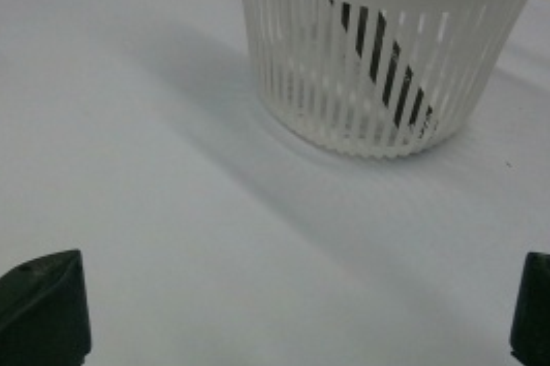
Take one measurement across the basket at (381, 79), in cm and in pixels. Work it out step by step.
Real size: about 11.4 cm
Opposite edges: (255, 75), (489, 75)
Size in pixels = 489 - 255 = 234 px
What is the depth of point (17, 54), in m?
0.317
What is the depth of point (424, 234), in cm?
20.6
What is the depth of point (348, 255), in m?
0.203
